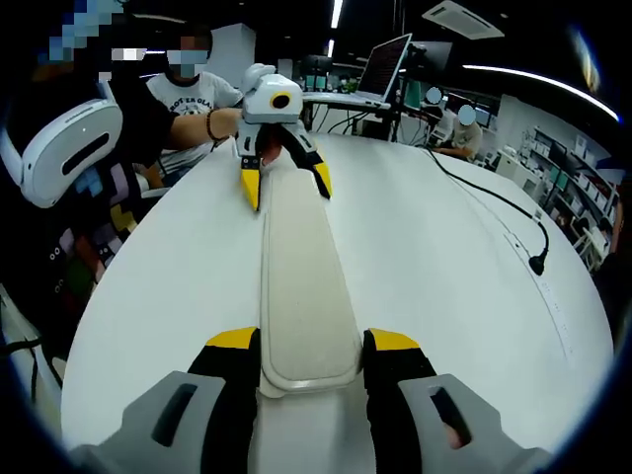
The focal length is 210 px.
From where the picture was taken, the point at (341, 246) is about 20.5 cm away.
distance from the point at (299, 388) to the point at (301, 369) is roughly 1.1 cm
The additional distance from the camera to the point at (155, 192), beyond the point at (301, 369), is 35.0 cm.
The point at (349, 212) is at a depth of 25.1 cm.
Between the point at (299, 388) and the point at (466, 138), the greater distance from the camera belongs to the point at (466, 138).
The distance between the camera and the point at (175, 187) comes out to 28.5 cm.
